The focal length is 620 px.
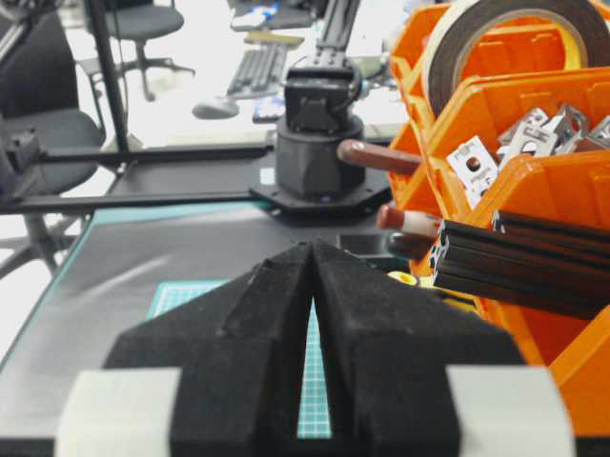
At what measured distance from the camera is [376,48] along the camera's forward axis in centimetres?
136.6

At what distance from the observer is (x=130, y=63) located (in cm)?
333.2

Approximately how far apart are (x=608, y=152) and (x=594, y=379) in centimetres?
11.4

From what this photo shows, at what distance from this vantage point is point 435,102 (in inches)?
15.61

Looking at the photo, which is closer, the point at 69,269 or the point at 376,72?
the point at 69,269

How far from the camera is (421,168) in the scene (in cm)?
48.7

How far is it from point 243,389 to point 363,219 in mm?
698

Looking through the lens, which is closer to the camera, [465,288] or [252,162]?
[465,288]

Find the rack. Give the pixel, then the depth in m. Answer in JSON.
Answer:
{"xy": [533, 181], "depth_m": 0.251}

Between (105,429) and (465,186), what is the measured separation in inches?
11.24

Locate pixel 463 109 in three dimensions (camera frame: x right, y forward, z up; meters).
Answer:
(0.089, 0.341, 0.070)

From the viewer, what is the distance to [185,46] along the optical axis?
3542mm

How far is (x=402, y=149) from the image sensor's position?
1.887ft

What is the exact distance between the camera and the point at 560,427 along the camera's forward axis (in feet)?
0.21

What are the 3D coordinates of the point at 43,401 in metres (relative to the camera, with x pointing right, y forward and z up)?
(-0.223, 0.536, -0.142)

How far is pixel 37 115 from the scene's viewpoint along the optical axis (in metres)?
1.82

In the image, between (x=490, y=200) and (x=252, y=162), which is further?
(x=252, y=162)
